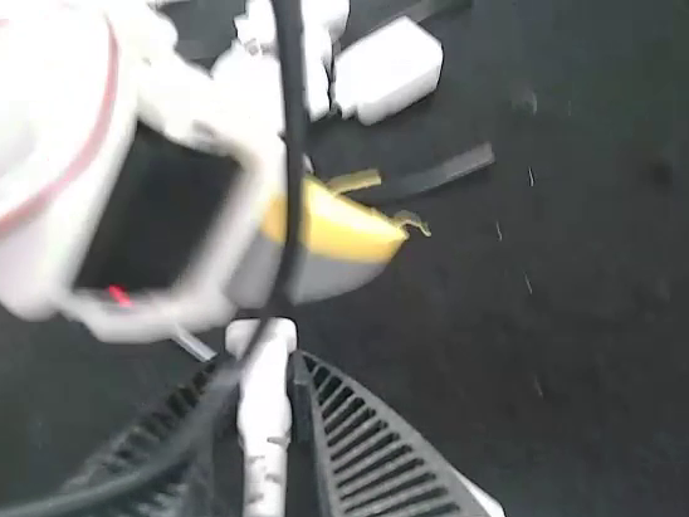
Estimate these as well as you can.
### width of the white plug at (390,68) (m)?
approximately 0.037 m

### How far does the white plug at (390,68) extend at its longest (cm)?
approximately 5.8 cm

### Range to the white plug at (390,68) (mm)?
approximately 270 mm

